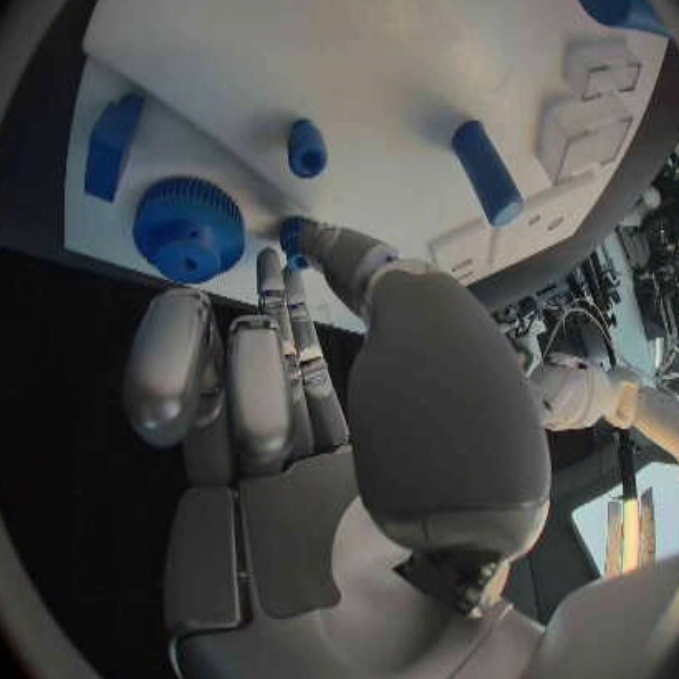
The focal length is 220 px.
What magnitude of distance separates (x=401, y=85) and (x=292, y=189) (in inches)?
2.21

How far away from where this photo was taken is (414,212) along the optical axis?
0.427 feet

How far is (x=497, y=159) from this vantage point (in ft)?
0.20

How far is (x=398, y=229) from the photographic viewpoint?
0.469ft

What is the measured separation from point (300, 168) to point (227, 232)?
0.05 meters

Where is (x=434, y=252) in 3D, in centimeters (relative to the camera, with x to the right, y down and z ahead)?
(8.3, -6.0, 17.8)

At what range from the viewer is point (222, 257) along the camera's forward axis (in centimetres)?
10.8

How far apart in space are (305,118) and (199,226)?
6.1cm

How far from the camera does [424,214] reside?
0.13m

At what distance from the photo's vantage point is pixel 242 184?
0.295 feet

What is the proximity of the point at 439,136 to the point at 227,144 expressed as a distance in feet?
0.28

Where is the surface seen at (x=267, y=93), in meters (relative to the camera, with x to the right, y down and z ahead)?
(-0.024, -0.060, 0.051)

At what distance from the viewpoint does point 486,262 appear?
0.23 meters

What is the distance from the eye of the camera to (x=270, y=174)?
0.257 feet

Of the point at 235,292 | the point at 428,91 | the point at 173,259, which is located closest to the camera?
the point at 428,91

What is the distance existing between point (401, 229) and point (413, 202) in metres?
0.03

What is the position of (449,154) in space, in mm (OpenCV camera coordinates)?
(52, -71, 84)

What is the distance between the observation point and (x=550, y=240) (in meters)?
0.20

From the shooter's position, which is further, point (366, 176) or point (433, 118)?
point (366, 176)

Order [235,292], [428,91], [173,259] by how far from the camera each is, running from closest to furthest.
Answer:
[428,91], [173,259], [235,292]

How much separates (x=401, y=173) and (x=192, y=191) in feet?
0.32

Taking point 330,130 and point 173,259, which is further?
point 173,259
